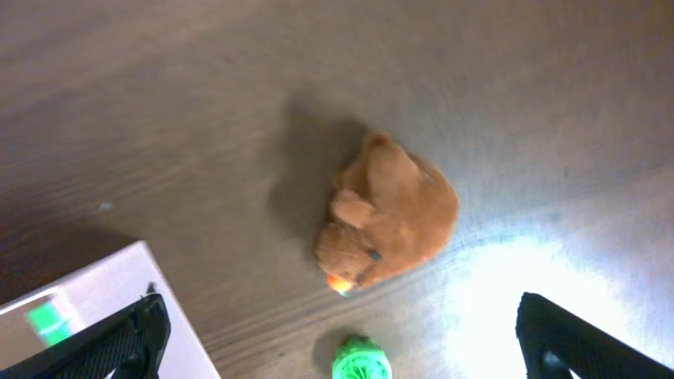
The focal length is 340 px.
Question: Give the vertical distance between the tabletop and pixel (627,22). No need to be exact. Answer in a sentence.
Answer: Relative to the tabletop, the height of pixel (627,22) is 0 centimeters.

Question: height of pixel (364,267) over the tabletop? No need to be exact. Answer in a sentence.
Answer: Measured up from the tabletop, pixel (364,267) is at 6 centimeters.

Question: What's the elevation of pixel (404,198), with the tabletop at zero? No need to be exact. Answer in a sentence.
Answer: Measured up from the tabletop, pixel (404,198) is at 8 centimeters.

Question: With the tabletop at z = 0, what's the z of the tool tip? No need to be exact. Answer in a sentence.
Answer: To bring its tips level with the tabletop, the hand must descend 20 centimeters.

